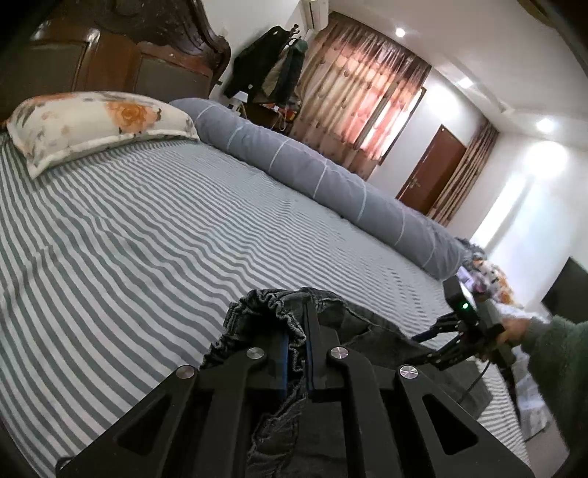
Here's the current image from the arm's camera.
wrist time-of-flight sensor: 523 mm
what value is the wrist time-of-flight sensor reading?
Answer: 523 mm
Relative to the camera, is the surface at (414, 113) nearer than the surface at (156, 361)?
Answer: no
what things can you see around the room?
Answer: i can see a bed with a striped sheet, a floral pillow, a rolled grey bedding bundle, dark clothing, curtains, a wooden door and some ceiling lights.
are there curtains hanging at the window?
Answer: yes, there are.
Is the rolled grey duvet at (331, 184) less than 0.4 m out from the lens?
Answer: no
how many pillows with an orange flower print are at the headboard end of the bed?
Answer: there is one pillow there.
